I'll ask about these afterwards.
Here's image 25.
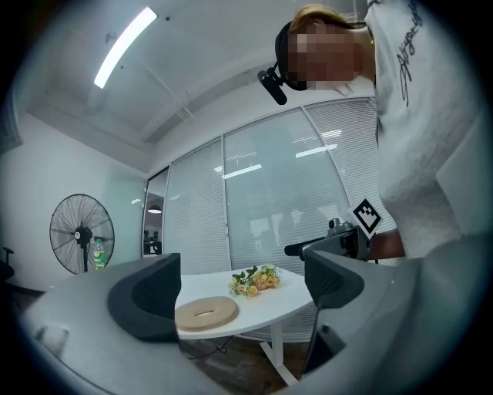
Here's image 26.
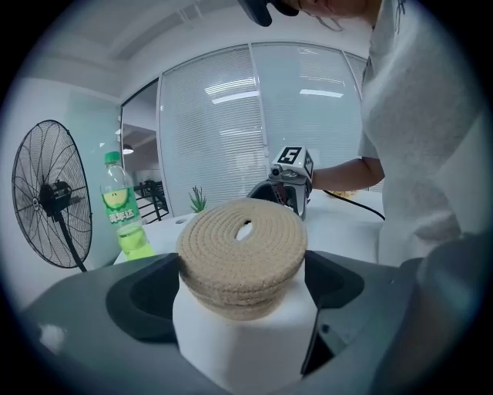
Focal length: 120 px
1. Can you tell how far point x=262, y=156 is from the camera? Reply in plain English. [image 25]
From the lens, point x=262, y=156 is about 1.18 m away.
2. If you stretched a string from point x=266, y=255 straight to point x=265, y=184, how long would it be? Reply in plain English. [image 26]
In the real scene, point x=266, y=255 and point x=265, y=184 are separated by 0.23 m, point to point.
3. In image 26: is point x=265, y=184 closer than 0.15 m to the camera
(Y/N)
N.
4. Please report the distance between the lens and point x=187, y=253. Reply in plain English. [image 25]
Point x=187, y=253 is at a depth of 1.22 m.
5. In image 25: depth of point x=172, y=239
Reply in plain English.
The estimated depth of point x=172, y=239 from the camera is 1.38 m.
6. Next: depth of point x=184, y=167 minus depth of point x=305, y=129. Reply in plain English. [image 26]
The depth of point x=184, y=167 minus the depth of point x=305, y=129 comes out to 0.22 m.
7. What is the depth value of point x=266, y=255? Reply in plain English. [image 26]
The photo places point x=266, y=255 at a depth of 0.10 m.
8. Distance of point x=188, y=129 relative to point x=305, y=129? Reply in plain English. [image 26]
The segment joining point x=305, y=129 and point x=188, y=129 has a length of 1.12 m.
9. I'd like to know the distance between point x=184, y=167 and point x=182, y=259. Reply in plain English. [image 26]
Straight-line distance, point x=184, y=167 to point x=182, y=259: 1.23 m.
